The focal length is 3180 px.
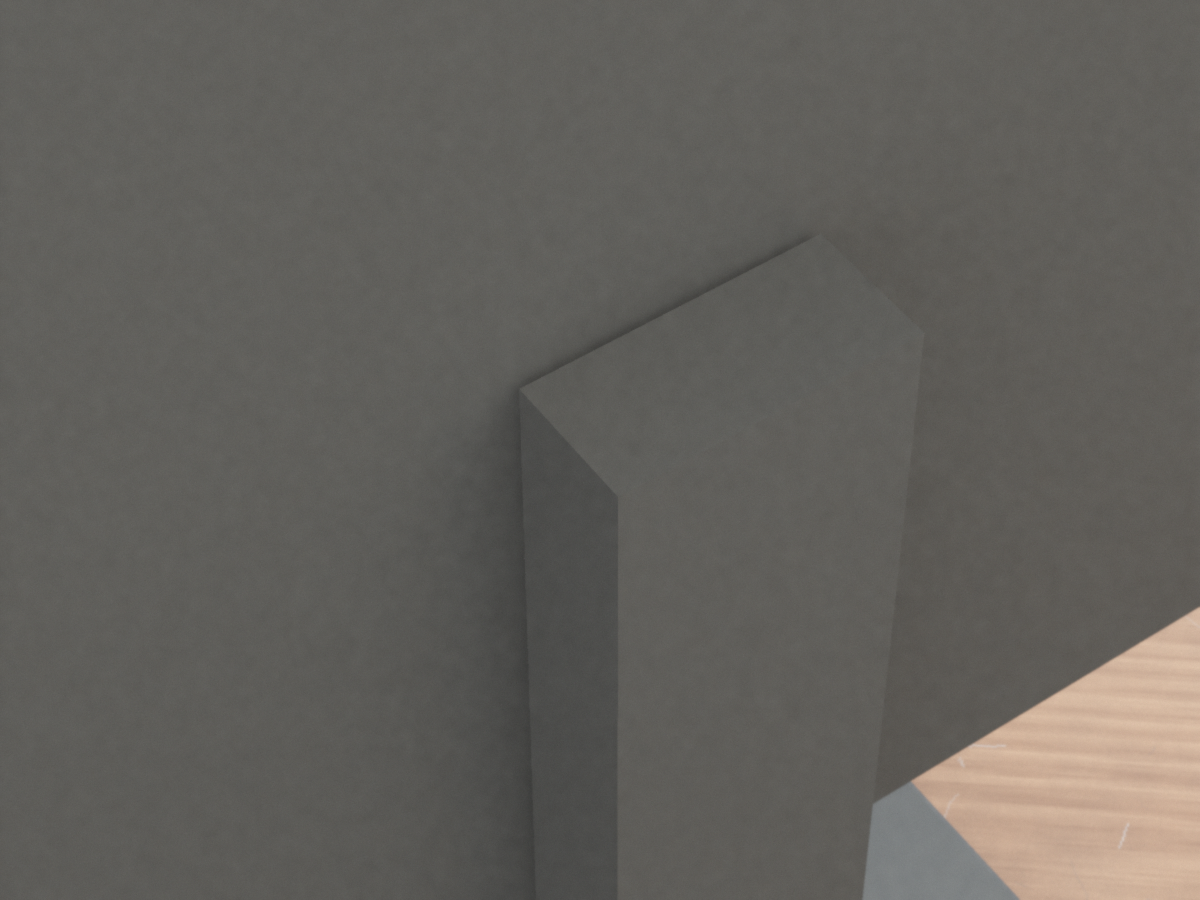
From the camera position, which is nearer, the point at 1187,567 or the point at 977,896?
the point at 1187,567

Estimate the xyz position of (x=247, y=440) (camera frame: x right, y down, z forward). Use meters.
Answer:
(-0.048, -0.001, 0.434)

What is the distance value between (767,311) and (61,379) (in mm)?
115

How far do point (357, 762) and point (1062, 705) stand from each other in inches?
12.06

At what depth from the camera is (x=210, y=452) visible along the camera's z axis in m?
0.431

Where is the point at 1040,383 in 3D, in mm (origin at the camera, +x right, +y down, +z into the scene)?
(77, -12, 555)

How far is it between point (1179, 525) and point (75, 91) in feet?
1.023

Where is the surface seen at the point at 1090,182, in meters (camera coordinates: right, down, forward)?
(0.080, -0.044, 0.521)

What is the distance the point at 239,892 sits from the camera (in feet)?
1.663

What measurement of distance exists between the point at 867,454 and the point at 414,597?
0.072 metres

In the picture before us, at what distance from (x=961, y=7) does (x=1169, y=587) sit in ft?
0.673

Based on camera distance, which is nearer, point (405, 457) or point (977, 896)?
point (405, 457)

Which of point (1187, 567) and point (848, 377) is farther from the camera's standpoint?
point (1187, 567)

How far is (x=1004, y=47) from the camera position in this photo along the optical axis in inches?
18.95

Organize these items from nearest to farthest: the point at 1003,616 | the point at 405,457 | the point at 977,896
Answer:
the point at 405,457 → the point at 1003,616 → the point at 977,896

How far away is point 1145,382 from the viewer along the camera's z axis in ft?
1.895

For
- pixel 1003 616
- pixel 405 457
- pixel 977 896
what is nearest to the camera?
pixel 405 457

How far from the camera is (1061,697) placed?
771 millimetres

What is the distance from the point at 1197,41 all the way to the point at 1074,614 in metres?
0.147

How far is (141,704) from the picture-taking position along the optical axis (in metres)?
0.459

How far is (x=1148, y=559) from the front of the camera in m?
0.626

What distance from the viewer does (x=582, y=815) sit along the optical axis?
0.522 metres

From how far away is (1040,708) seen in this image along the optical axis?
0.769m
